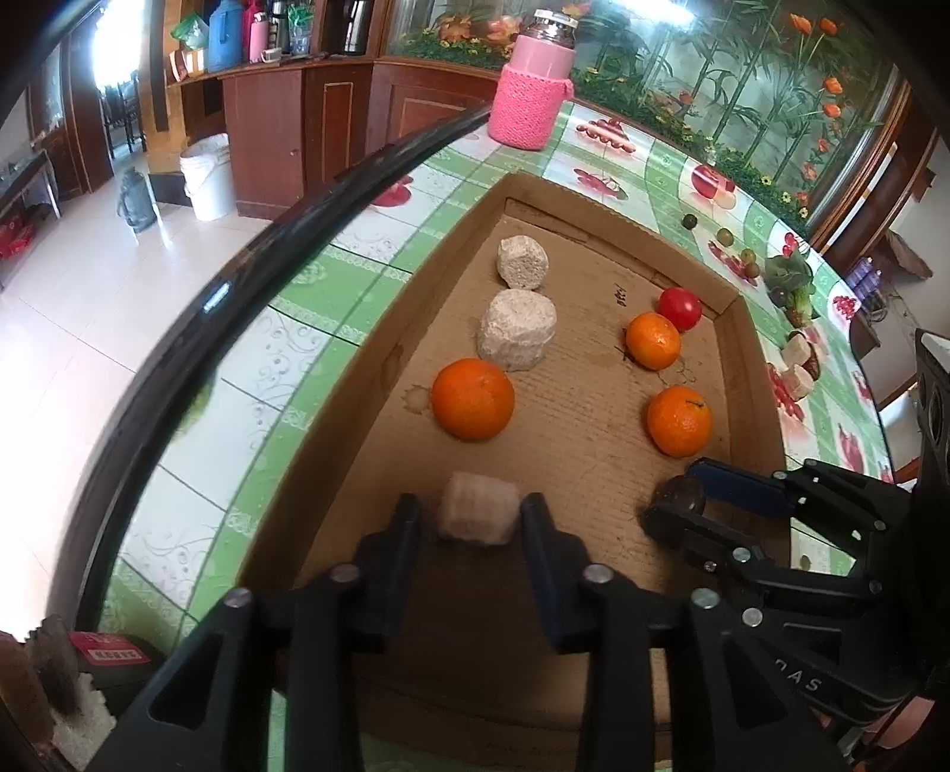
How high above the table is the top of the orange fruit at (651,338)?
3.0 centimetres

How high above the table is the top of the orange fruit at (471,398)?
2.9 centimetres

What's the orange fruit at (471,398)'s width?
3.1 centimetres

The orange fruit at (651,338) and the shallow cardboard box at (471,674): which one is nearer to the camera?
the shallow cardboard box

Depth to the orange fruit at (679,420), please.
14.5 centimetres

